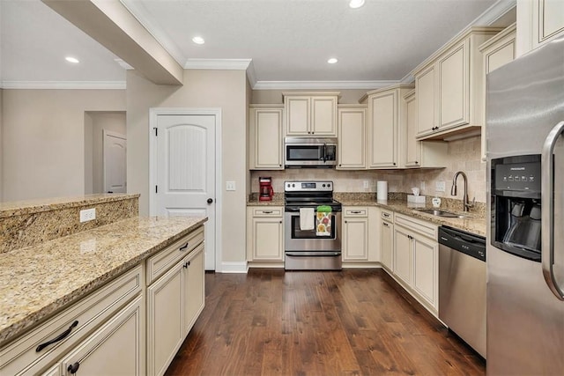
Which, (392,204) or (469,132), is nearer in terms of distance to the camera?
(469,132)

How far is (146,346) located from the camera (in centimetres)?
133

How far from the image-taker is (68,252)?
122cm

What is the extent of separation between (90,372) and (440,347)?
2136 mm

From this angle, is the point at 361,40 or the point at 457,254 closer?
the point at 457,254

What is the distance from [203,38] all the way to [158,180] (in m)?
1.78

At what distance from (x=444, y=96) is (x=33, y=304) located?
3.07m

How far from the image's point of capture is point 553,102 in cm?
107

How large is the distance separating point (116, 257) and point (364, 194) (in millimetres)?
3644

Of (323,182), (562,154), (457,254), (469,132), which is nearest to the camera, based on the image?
(562,154)

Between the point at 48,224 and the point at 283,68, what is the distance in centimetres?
308

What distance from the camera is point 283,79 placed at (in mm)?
4023

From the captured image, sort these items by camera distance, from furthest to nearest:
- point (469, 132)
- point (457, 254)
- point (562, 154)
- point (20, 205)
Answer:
point (469, 132), point (457, 254), point (20, 205), point (562, 154)

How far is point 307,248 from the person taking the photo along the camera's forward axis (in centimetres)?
357

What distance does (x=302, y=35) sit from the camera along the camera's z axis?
279 centimetres

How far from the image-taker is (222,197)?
11.5ft

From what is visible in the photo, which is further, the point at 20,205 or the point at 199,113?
the point at 199,113

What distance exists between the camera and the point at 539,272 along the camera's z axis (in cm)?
112

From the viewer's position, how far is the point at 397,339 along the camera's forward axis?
205cm

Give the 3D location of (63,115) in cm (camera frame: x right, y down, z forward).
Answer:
(-347, -115, 432)

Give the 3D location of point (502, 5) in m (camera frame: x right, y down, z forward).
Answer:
(1.81, -1.49, 2.22)

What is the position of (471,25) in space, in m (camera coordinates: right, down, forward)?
(1.79, -1.54, 2.57)

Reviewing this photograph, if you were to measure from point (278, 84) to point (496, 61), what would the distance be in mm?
2745
